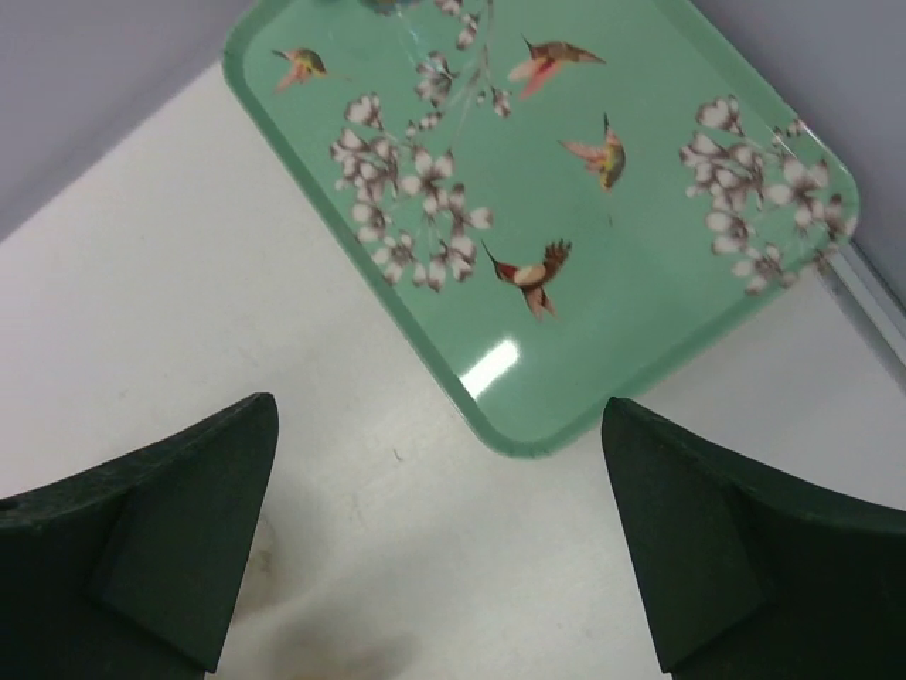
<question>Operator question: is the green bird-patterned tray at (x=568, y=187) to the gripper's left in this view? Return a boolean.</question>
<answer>false</answer>
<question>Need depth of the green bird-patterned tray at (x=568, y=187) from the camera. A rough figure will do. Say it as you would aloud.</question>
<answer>four hundred sixteen millimetres</answer>
